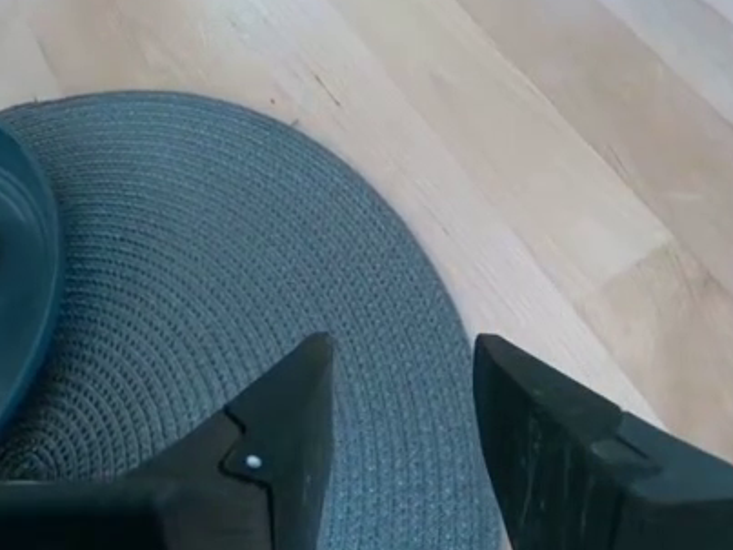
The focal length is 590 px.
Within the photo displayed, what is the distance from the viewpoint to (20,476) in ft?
0.775

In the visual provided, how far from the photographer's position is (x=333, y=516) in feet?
0.694

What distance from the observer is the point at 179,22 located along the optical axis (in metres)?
0.305

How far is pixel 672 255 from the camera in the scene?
0.728 ft

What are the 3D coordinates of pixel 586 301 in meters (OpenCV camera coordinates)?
(0.082, 0.010, 0.222)

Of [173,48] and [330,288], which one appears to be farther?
[173,48]

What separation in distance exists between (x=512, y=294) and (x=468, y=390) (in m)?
0.041

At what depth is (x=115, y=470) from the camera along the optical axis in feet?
0.757

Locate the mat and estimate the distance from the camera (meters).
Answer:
(230, 255), 0.253 meters

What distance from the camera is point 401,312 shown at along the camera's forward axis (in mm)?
232

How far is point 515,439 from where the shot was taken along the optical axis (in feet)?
0.282

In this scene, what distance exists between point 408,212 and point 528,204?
0.159 ft

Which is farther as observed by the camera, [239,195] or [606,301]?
[239,195]

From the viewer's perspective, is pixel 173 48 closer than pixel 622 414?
No

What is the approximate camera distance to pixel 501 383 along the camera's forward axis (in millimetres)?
90

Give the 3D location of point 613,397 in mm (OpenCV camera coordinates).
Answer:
(87, 43, 210)

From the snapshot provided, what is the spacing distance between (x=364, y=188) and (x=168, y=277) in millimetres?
94

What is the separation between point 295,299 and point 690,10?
0.209 m
